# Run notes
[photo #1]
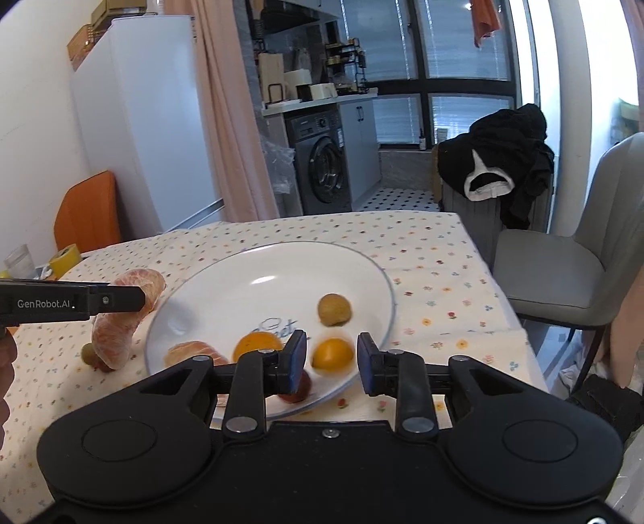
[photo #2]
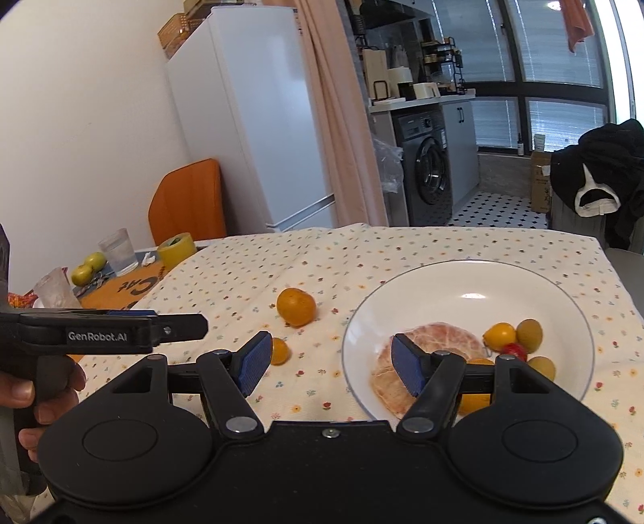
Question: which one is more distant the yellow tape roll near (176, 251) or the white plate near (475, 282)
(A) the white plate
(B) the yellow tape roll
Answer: B

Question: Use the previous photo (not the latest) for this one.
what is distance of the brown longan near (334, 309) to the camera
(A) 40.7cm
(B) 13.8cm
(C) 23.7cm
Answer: C

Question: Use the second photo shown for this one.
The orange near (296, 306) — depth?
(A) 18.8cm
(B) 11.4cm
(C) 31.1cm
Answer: C

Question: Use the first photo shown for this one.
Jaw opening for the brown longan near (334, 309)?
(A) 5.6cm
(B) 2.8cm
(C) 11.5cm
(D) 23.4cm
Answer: B

